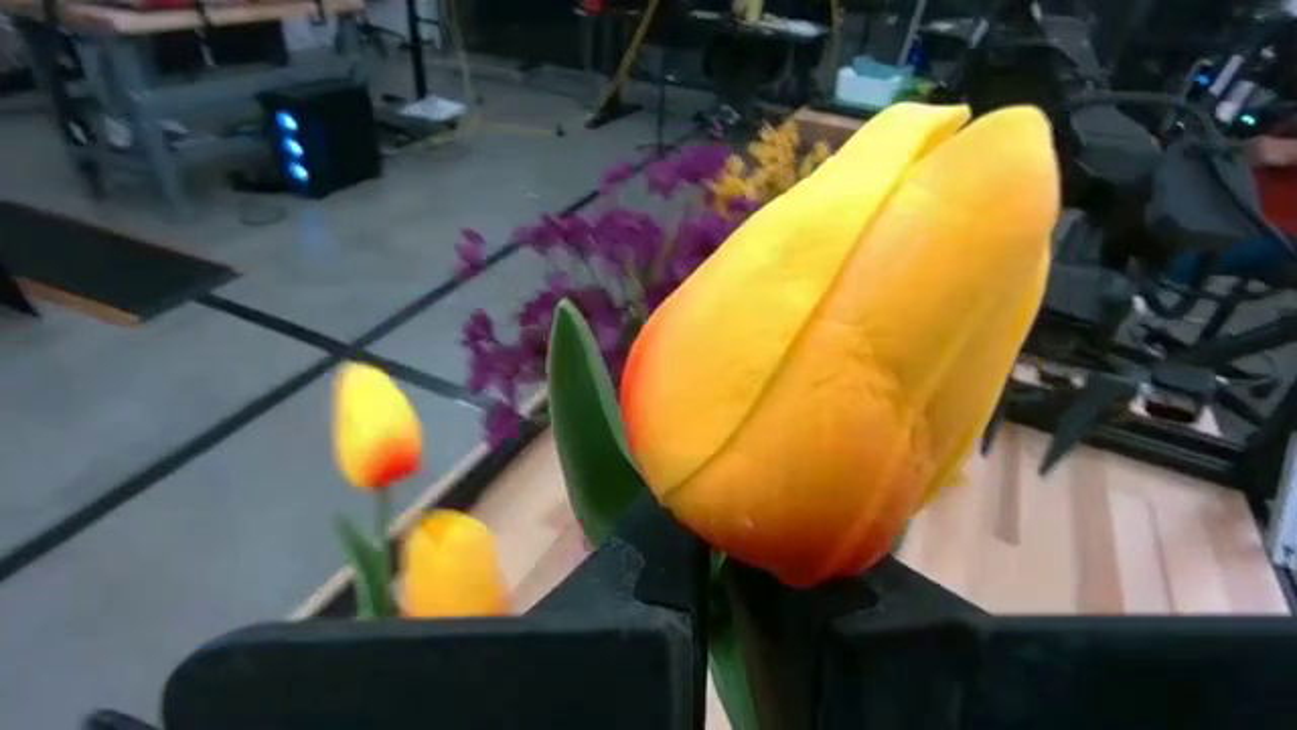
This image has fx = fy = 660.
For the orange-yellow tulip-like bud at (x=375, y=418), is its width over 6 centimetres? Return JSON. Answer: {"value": false}
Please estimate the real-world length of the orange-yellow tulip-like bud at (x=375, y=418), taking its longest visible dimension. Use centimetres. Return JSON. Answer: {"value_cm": 4.6}
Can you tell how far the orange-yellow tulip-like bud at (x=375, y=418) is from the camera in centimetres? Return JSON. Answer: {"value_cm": 24.6}
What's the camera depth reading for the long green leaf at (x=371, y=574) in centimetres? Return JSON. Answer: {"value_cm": 26.3}
